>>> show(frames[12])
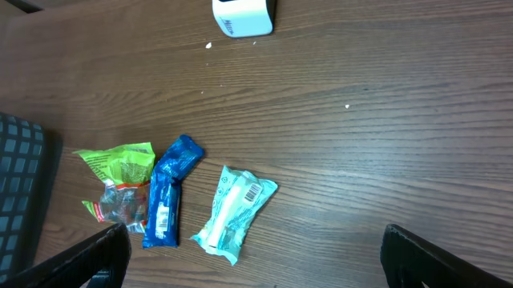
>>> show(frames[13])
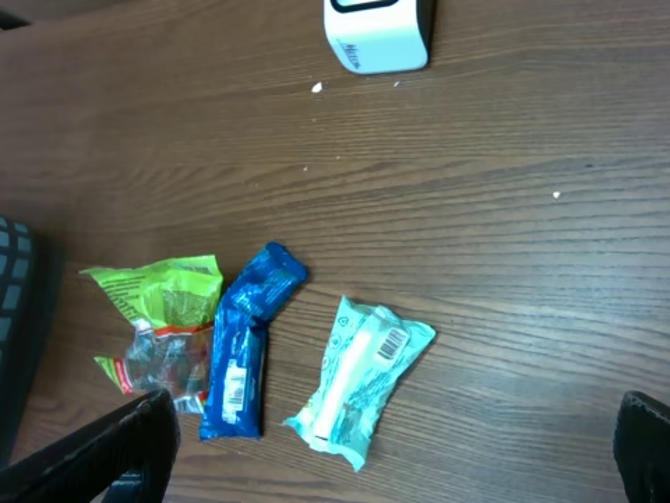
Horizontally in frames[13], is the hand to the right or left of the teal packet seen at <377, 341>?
Right
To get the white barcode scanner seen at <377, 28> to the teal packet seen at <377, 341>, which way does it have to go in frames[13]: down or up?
Down
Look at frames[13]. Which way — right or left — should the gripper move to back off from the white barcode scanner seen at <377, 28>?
Right
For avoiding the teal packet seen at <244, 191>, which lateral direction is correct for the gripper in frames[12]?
Right
